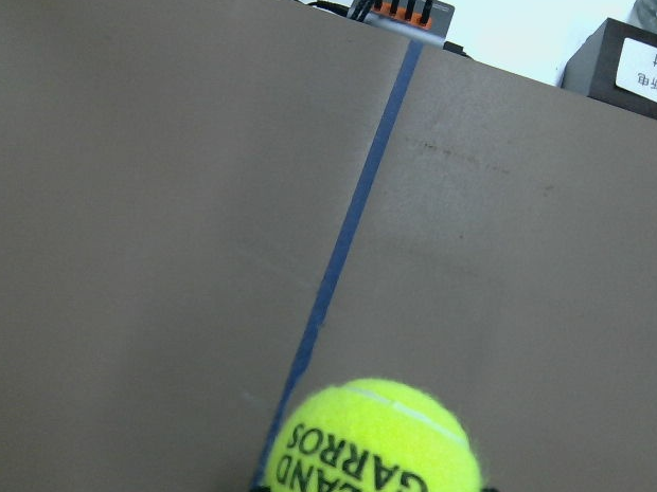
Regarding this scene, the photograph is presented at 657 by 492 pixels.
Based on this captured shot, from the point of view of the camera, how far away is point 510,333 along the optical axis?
1.090 feet

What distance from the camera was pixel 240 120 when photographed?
0.356 metres

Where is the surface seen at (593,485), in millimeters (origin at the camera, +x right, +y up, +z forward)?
(171, -155, 314)

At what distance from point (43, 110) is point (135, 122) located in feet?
0.218

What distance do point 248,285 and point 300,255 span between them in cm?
4.1

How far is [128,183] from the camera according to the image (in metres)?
0.345

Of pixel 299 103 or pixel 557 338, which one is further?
pixel 299 103

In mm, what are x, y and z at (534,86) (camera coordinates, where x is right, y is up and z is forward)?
(155, 120, 367)

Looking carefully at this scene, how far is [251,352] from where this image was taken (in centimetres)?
32.6

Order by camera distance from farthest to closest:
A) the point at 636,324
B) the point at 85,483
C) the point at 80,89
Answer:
the point at 80,89 > the point at 636,324 > the point at 85,483

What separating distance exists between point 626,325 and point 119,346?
1.127 feet

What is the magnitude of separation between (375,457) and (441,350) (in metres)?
0.196

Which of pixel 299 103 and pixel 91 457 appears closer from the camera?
pixel 91 457

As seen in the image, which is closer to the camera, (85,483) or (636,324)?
(85,483)

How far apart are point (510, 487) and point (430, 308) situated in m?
0.124

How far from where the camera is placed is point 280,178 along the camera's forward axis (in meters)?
0.349

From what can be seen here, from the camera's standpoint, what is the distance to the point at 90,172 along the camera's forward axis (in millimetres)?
346

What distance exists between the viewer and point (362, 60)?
0.368 metres

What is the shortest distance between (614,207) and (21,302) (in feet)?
1.364

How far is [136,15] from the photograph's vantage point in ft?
1.214

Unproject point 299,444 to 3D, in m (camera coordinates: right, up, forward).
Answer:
(-0.009, -0.064, 0.156)

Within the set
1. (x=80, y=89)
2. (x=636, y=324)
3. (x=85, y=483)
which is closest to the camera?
(x=85, y=483)

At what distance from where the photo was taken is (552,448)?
1.045 feet
